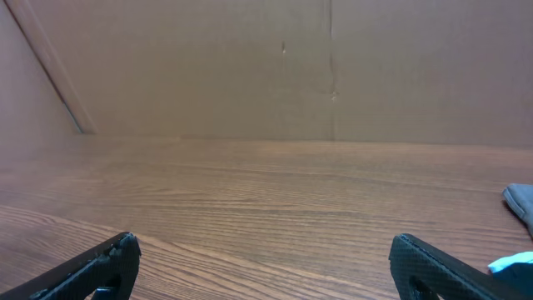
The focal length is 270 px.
Seen from the wrist camera, the grey garment at (517, 192) is offset from the fingertips by 0.334m right.
Moving straight along its axis, the tool tip reaches the level of the grey garment at (517, 192) after 0.230m.
